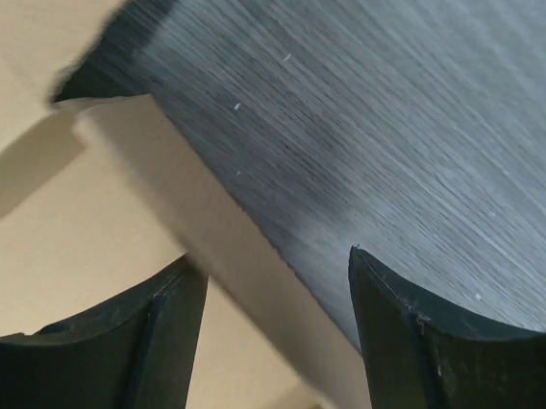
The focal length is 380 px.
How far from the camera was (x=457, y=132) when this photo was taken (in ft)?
0.521

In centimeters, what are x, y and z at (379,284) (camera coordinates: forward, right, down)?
(10.2, 2.9, 2.2)

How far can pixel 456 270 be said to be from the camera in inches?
7.25

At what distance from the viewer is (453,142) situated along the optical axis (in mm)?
160

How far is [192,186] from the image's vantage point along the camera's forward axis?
0.139 metres

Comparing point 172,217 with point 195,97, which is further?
point 195,97

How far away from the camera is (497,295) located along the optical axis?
191 mm

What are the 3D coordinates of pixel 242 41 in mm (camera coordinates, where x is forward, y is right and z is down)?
(144, -11, -62)

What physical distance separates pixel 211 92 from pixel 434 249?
125mm

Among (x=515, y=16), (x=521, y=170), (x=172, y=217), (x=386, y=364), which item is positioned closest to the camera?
(x=386, y=364)

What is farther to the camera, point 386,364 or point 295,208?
point 295,208

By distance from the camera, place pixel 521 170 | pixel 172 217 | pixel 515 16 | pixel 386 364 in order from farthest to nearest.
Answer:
pixel 521 170 > pixel 515 16 > pixel 172 217 > pixel 386 364

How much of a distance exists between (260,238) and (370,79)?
0.266ft

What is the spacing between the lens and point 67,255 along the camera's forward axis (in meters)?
0.173

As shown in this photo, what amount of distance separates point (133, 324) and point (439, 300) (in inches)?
2.77

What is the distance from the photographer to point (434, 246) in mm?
179

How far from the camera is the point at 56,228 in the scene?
168mm

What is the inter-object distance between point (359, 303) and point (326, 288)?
57 millimetres

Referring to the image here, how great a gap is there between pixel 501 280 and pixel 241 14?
6.87 inches

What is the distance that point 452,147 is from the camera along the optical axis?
0.529 feet

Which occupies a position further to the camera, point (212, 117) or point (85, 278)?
point (85, 278)

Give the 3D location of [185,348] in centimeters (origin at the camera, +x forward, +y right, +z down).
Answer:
(11.5, -2.7, 4.4)

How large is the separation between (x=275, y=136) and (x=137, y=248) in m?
0.080
